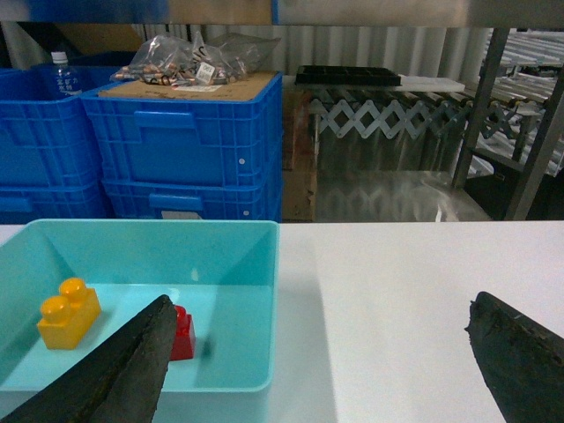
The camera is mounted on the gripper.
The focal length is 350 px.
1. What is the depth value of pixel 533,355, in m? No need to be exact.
Estimated at 0.08 meters.
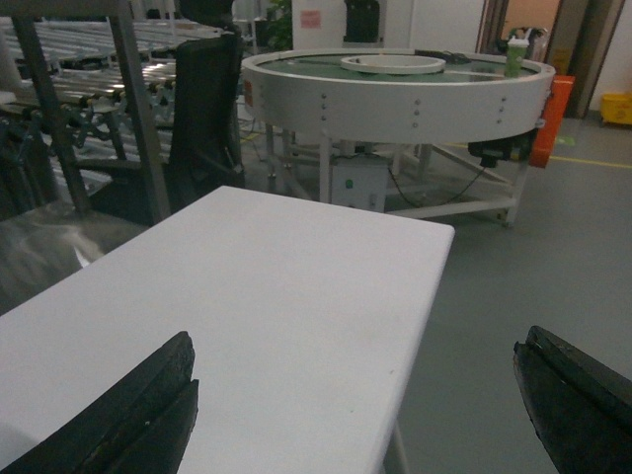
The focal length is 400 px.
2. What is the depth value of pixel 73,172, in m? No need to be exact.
Estimated at 1.28 meters.
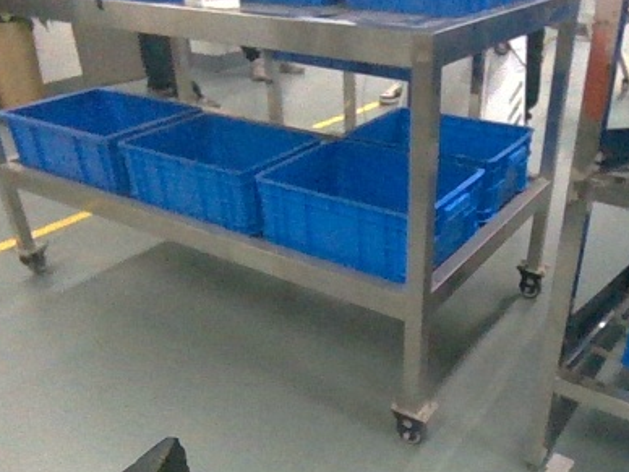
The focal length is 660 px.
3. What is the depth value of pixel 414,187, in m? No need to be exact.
Estimated at 1.18 meters.
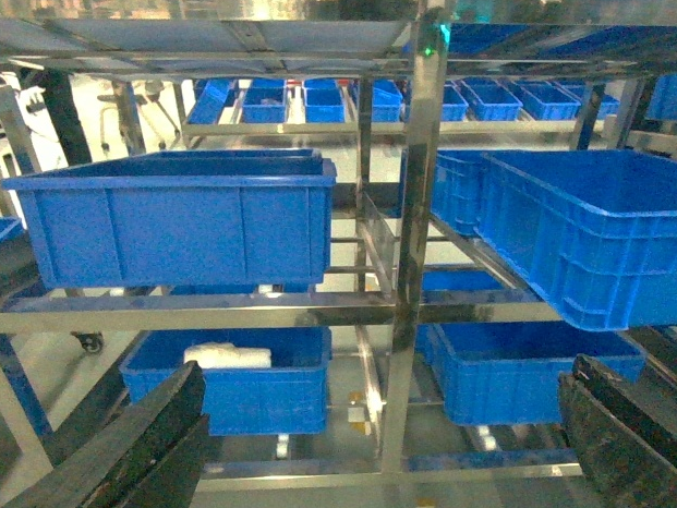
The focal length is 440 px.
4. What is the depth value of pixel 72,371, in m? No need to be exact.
Estimated at 1.48 meters.
